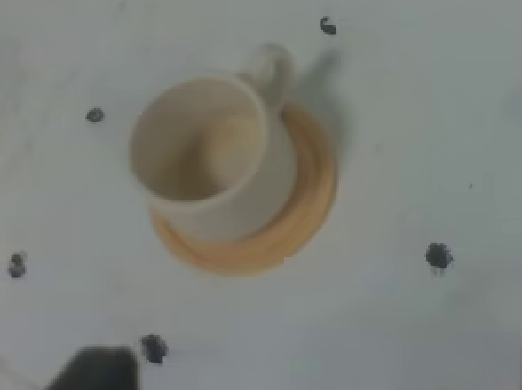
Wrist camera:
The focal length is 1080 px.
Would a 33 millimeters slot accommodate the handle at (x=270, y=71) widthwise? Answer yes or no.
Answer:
yes
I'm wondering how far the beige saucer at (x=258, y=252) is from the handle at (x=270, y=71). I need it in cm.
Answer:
about 6.8 centimeters
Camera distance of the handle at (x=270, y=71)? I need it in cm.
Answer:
about 40.7 centimeters
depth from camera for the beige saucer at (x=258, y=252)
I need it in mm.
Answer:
about 396 millimeters
